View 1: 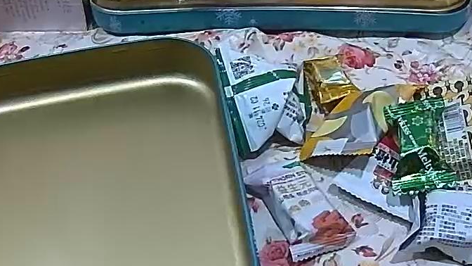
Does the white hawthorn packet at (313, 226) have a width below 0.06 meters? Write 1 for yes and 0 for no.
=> 1
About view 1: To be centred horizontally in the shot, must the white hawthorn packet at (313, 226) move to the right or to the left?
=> left
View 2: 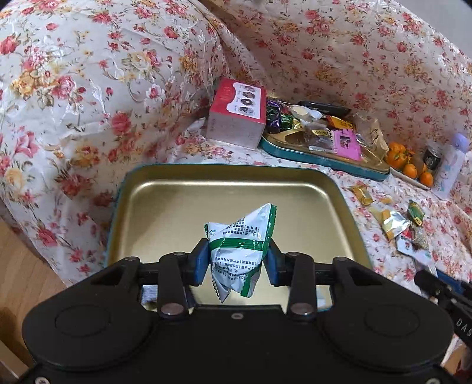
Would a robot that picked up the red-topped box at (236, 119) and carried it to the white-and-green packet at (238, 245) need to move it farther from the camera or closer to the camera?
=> closer
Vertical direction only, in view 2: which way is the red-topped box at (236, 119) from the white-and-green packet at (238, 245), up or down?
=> up
